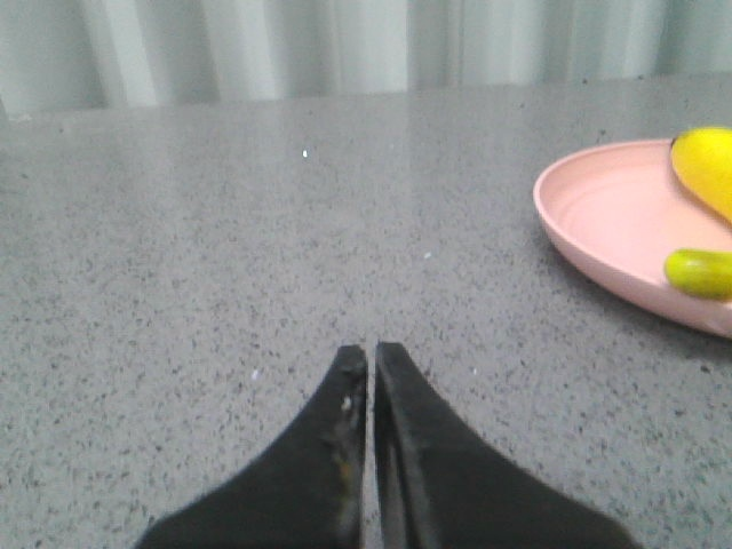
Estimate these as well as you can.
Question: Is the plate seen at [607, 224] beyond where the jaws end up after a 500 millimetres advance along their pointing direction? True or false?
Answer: False

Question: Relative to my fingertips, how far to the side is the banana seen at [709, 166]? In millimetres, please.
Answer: Right by 196 millimetres

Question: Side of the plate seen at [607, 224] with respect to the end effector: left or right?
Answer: Right

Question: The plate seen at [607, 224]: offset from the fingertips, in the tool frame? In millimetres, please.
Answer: Right by 140 millimetres / down by 27 millimetres / forward by 208 millimetres

